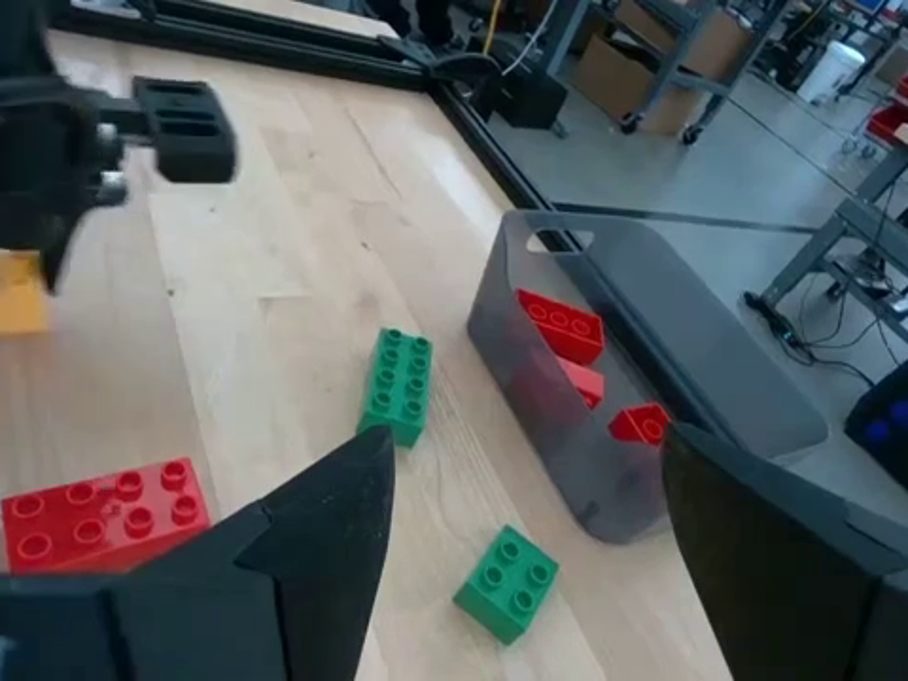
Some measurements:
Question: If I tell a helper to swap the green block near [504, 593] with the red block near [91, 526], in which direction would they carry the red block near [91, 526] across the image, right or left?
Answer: Right

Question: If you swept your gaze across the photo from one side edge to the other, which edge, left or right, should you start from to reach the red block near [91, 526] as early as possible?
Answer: Left

